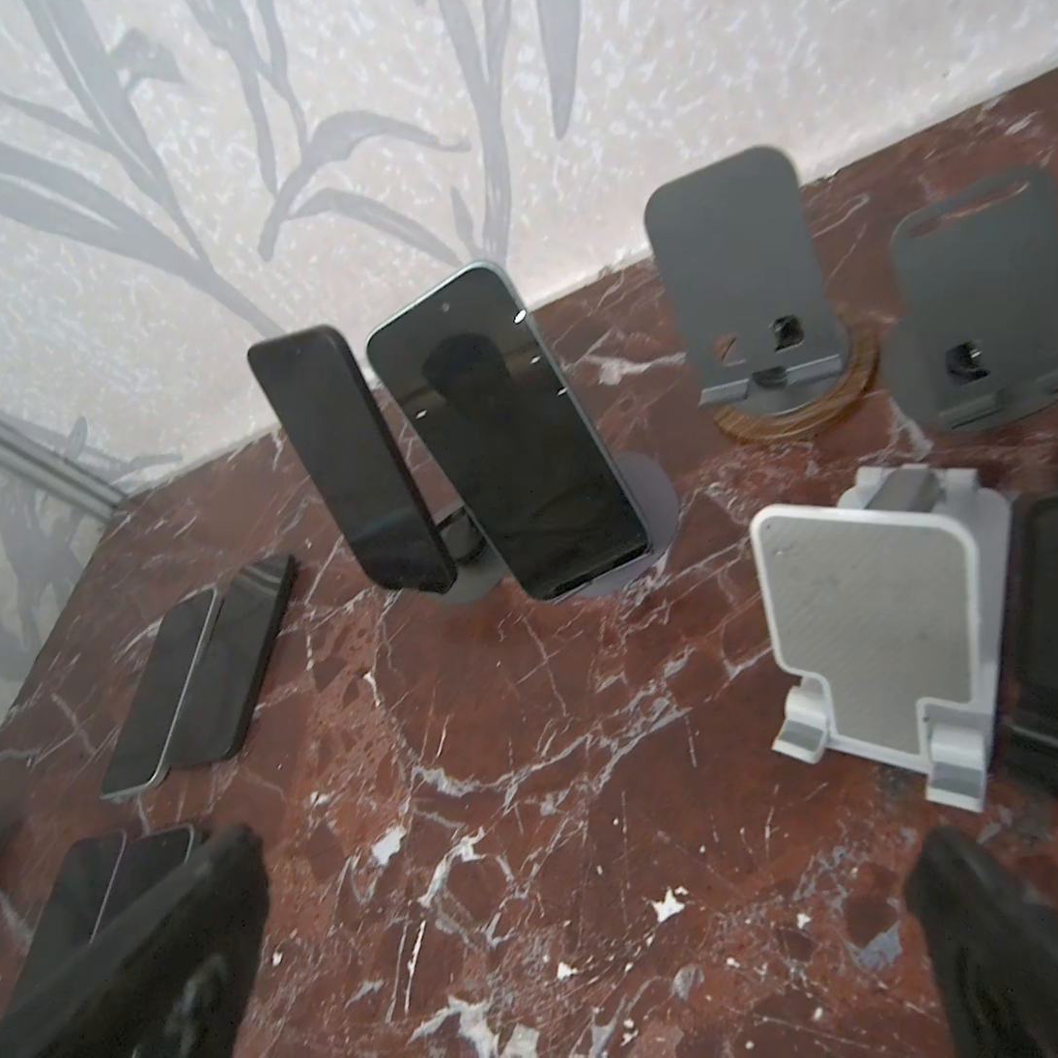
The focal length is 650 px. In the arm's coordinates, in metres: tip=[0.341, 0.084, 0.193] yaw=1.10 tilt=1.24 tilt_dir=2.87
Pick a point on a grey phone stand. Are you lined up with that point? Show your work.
Grey phone stand: pixel (987, 351)
Spot straight below the gripper: (859, 981)
Offset right in the picture ≈ 0.114 m
Offset up in the picture ≈ 0.188 m
Picture right, in the arm's axes = (cos(yaw), sin(yaw)) = (cos(1.10), sin(1.10)) = (0.454, 0.891)
Picture up, in the arm's axes = (-sin(yaw), cos(yaw)) = (-0.891, 0.454)
Move = offset right × picture right + offset up × picture up = 0.114 × (0.454, 0.891) + 0.188 × (-0.891, 0.454) = (-0.116, 0.187) m
Goal = tip + move = (0.341, 0.084) + (-0.116, 0.187) = (0.225, 0.271) m
Distance to move = √((-0.116)² + 0.187²) = 0.220 m
Lined up (within 0.02 m)? 0.220 ≥ 0.02, so no
